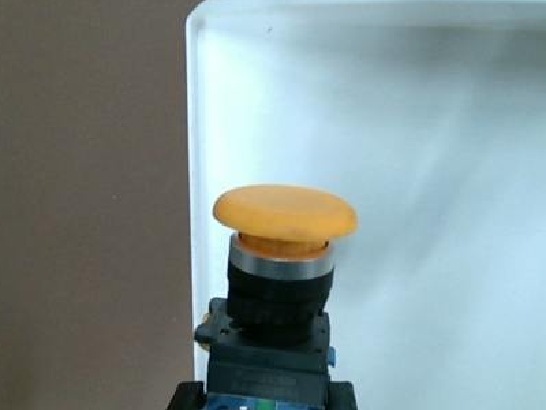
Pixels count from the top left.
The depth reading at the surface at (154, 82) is 41.2 cm.
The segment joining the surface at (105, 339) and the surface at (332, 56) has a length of 36.2 cm.
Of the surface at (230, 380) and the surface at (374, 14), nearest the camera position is the surface at (230, 380).
